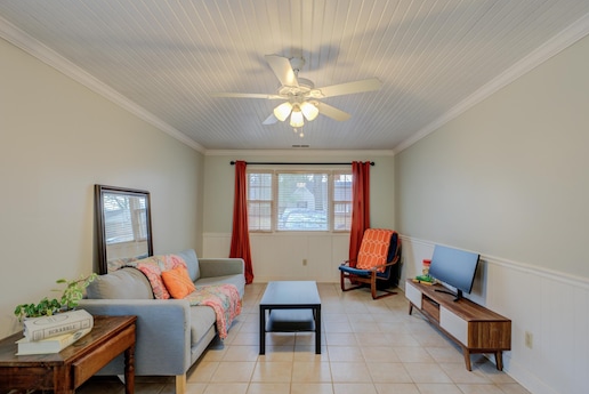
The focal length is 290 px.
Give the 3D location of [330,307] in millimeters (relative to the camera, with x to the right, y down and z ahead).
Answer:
(513, 1537, 3947)

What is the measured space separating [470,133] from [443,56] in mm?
1110

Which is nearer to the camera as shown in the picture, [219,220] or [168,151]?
[168,151]

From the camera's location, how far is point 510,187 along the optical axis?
7.50 feet

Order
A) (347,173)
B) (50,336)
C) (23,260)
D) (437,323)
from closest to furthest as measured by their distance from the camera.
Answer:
1. (50,336)
2. (23,260)
3. (437,323)
4. (347,173)

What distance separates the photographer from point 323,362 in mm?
2527

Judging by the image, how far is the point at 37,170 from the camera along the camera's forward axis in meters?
2.14

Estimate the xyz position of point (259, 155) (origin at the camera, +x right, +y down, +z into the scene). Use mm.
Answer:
(-629, -765, 5452)

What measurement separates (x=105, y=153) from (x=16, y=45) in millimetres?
1023

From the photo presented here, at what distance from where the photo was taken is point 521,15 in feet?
5.36

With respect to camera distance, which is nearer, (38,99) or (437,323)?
(38,99)

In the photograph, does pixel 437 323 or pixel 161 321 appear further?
pixel 437 323

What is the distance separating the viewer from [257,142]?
4.85 metres

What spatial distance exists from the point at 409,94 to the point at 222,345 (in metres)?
3.12

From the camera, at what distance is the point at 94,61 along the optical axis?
234 centimetres

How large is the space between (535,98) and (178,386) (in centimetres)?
337

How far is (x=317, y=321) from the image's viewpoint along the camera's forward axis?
2.70 m

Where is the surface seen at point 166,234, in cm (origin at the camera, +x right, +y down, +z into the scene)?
(-174, 52, 404)

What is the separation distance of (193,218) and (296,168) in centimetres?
202

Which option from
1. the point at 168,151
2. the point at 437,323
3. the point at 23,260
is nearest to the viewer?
the point at 23,260

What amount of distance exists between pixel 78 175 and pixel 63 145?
0.26 metres

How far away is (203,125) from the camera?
398 centimetres

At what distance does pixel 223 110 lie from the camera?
338 centimetres
